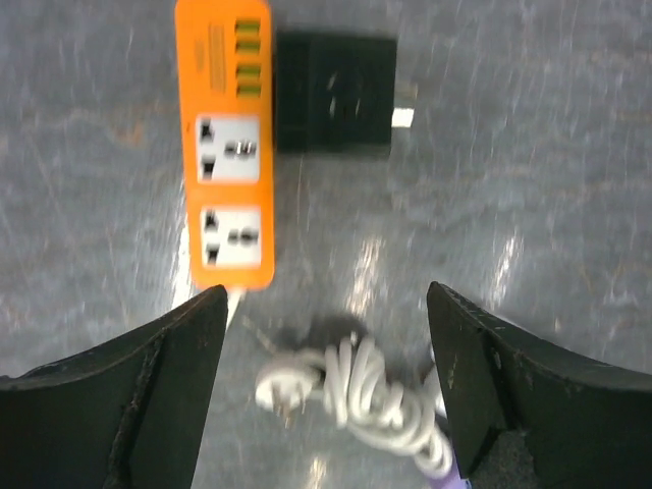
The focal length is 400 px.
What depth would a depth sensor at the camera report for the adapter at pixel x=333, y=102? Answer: 7.5 in.
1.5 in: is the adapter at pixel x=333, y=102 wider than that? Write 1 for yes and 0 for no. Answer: 1
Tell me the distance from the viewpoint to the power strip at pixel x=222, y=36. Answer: I'd say 8.1 in.
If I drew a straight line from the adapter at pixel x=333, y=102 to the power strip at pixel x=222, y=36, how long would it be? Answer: approx 2.8 in
